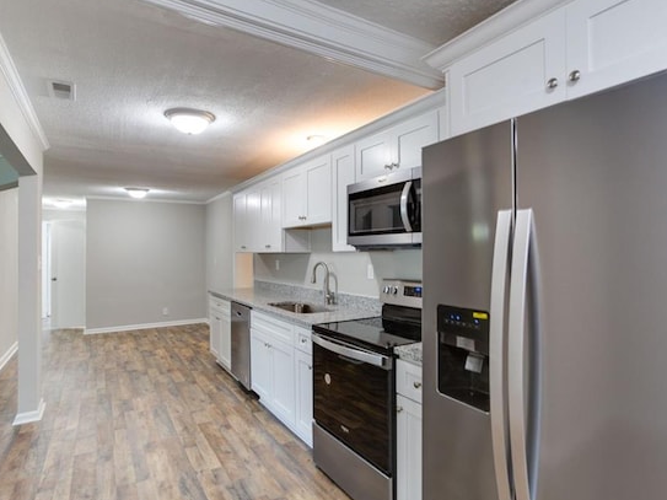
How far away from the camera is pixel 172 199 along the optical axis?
747 cm

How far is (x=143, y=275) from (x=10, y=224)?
2.40 m

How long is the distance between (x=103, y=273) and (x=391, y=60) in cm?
685

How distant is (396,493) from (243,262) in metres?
4.55

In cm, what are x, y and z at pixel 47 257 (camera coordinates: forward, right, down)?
(854, -620, 16)

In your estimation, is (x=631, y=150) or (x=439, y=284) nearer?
(x=631, y=150)

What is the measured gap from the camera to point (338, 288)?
3.71 metres

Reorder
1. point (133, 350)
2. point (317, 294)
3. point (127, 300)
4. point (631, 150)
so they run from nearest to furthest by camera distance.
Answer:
point (631, 150) → point (317, 294) → point (133, 350) → point (127, 300)

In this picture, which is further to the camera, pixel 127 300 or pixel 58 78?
pixel 127 300

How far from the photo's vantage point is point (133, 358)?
5313 mm

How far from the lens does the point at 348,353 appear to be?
2177 mm

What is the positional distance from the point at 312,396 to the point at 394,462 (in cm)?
87

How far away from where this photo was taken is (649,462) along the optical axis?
93 cm

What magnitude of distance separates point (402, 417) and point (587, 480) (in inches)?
37.3

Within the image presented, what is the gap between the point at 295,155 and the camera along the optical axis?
4.09 m

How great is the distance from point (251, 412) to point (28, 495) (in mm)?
1590

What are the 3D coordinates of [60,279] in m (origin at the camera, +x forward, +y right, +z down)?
(7.58, -5.24, 0.57)

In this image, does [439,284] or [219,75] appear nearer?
[439,284]

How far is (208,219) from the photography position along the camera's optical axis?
7.73m

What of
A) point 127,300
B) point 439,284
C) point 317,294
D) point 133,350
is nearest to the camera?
point 439,284

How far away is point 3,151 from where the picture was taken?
8.45ft

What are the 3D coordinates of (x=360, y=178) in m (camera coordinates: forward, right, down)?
(2.84, 0.20, -0.51)

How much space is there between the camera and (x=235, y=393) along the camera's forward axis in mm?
3950
